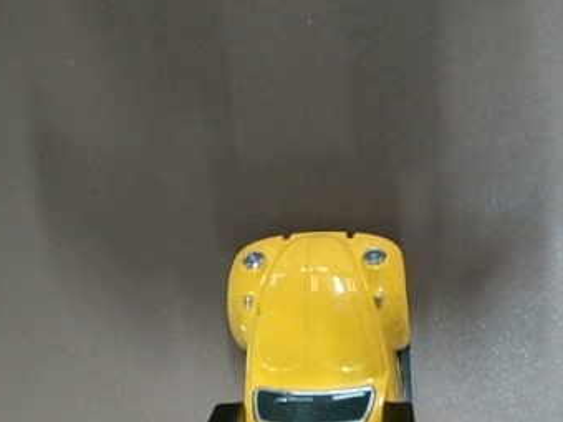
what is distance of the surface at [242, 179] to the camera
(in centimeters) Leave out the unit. 17.8
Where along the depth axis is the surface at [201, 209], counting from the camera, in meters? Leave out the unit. 0.182
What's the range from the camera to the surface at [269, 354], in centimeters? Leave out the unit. 14.9
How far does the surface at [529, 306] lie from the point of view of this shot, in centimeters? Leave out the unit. 16.9
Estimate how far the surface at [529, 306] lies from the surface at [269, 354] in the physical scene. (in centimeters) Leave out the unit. 7.4
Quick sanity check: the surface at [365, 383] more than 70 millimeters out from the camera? yep
